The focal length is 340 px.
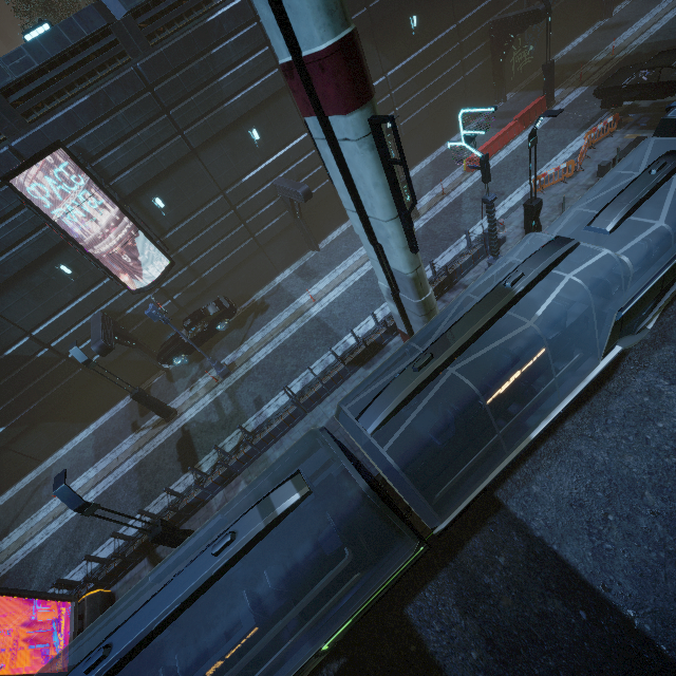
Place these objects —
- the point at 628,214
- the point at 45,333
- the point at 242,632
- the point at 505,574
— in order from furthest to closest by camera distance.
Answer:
the point at 45,333 > the point at 505,574 > the point at 628,214 > the point at 242,632

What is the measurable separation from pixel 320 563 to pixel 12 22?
129 meters

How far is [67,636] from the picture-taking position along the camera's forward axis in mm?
10898

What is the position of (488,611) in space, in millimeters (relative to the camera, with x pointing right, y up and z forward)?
(3977, -7214, 8930)

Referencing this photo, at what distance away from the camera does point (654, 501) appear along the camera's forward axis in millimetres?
8953

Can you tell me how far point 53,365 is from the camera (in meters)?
18.0

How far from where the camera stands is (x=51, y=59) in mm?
13375

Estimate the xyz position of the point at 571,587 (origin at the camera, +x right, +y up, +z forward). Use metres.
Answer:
(5.93, -6.33, 8.57)

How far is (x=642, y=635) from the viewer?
25.1 ft

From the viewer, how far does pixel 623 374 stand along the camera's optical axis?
36.6 ft

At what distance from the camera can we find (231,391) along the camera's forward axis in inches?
669

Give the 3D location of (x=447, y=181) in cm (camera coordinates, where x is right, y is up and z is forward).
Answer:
(684, 982, 2116)

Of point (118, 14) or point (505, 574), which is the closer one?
point (505, 574)

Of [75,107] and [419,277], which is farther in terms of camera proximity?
[75,107]

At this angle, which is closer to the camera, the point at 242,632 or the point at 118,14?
the point at 242,632

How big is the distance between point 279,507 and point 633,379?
11760mm

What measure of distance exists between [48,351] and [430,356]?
1976 cm

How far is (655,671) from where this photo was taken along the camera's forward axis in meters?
7.27

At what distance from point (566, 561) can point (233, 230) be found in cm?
2012

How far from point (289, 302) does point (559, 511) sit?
1539cm

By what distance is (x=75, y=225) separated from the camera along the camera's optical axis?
15.7 m

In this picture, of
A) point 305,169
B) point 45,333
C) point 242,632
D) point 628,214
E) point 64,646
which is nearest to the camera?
point 242,632

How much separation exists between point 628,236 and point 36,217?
73.6 feet
